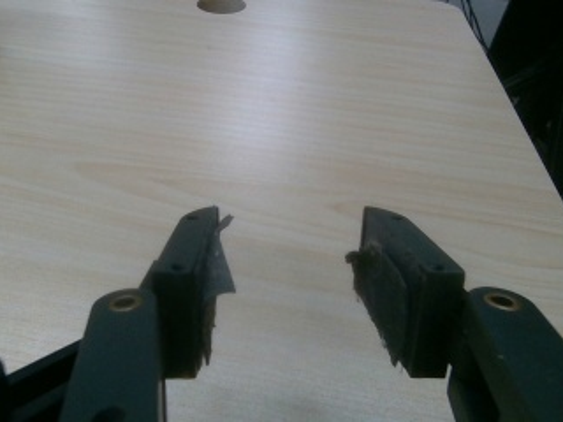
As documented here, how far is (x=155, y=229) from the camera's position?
0.183m

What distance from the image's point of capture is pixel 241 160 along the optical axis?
0.729 feet

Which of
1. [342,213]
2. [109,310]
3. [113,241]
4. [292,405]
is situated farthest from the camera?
[342,213]

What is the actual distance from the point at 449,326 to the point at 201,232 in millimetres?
54

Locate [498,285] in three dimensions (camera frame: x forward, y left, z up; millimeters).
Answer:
(179, -98, -34)

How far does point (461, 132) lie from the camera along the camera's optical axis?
260 millimetres

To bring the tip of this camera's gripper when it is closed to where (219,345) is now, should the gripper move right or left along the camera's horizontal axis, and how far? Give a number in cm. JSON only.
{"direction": "left", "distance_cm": 2.6}

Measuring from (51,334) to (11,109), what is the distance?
171mm

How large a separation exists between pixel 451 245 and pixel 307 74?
172mm

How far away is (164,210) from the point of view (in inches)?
7.54

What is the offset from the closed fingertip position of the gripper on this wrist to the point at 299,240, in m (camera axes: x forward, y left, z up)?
(0.074, -0.007, -0.008)

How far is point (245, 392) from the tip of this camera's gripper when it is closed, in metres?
0.066

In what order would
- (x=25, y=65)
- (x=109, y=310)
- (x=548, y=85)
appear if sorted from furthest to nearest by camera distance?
(x=548, y=85)
(x=25, y=65)
(x=109, y=310)

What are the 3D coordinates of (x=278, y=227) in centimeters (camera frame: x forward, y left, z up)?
(19.1, 0.2, -0.8)

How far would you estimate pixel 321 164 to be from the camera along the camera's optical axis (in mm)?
226

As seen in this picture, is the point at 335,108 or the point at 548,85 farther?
the point at 548,85

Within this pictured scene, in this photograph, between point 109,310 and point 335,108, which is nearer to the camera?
point 109,310

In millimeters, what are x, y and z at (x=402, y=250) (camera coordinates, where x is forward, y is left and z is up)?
(82, -25, -8)

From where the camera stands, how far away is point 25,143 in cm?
21.6

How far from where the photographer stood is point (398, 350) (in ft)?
0.266

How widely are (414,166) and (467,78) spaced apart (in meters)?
0.131

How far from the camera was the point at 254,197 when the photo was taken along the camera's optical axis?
0.203 meters

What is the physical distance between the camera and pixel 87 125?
23.1 centimetres

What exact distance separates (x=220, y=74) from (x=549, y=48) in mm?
1110

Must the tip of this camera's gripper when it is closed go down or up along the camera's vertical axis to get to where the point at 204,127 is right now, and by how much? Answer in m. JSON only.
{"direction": "up", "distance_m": 0.060}

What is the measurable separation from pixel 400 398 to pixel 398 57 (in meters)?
0.279
